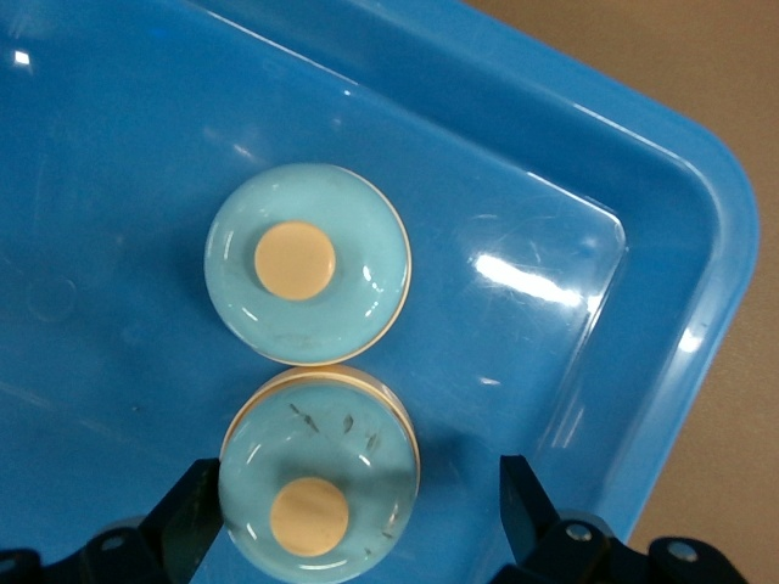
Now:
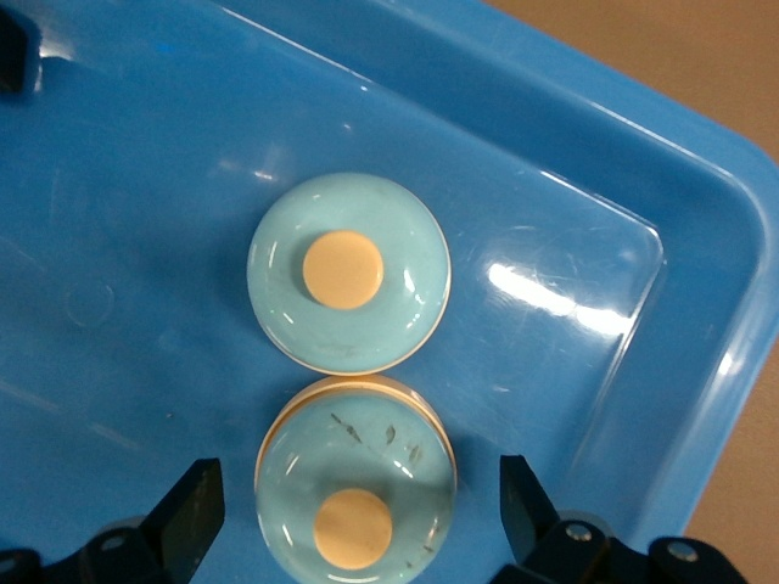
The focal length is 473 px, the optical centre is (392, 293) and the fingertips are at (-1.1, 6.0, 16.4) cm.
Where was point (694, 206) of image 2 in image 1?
[654, 195]
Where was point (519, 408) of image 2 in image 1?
[483, 396]
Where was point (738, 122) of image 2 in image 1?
[701, 111]
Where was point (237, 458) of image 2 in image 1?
[205, 449]
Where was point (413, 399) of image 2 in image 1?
[375, 389]
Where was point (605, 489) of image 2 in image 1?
[567, 473]
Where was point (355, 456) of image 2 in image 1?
[313, 445]
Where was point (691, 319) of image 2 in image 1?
[652, 305]
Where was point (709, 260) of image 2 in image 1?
[667, 248]
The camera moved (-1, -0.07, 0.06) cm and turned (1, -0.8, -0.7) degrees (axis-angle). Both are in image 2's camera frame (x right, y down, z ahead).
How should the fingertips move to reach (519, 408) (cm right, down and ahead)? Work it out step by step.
Match in image 1: (483, 396)
Lens distortion: small
Without the rotation = (483, 396) rotated by (-1, 0.8, 0.7) degrees = (489, 406)
Parallax in x = 489 − 519 = -30 px
Pixels from centre = 489 − 392 = 97 px
Depth = (focal length × move right − pixels from centre × move ahead) ÷ parallax = (473 × (-1) − 97 × 0.06) ÷ (-30) = (-473 − 5.82) ÷ (-30) = -478.82 ÷ (-30) = 16.0 cm
Right of the camera = (x − centre x) × depth ÷ focal length = (519 − 392) × 16.0 ÷ 473 = 4.3 cm
Down from the camera = (y − centre y) × depth ÷ focal length = (408 − 293) × 16.0 ÷ 473 = 3.9 cm
Offset = (right, down, depth) − fingertips = (4.3, 3.9, 16.0) − (-1.1, 6.0, 16.4) = (5.4, -2.1, -0.4) cm
If I closed now, would that point be between the fingertips? no
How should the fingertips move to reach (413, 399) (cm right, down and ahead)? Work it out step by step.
Match in image 1: (375, 389)
Lens distortion: small
Without the rotation = (375, 389) rotated by (-1, 0.8, 0.7) degrees = (380, 397)
Parallax in x = 380 − 413 = -33 px
Pixels from centre = 380 − 392 = -12 px
Depth = (focal length × move right − pixels from centre × move ahead) ÷ parallax = (473 × (-1) − (-12) × 0.06) ÷ (-33) = (-473 − (-0.72)) ÷ (-33) = -472.28 ÷ (-33) = 14.3 cm
Right of the camera = (x − centre x) × depth ÷ focal length = (413 − 392) × 14.3 ÷ 473 = 0.6 cm
Down from the camera = (y − centre y) × depth ÷ focal length = (399 − 293) × 14.3 ÷ 473 = 3.2 cm
Offset = (right, down, depth) − fingertips = (0.6, 3.2, 14.3) − (-1.1, 6.0, 16.4) = (1.7, -2.8, -2.1) cm
If I closed now, would that point be between the fingertips? no
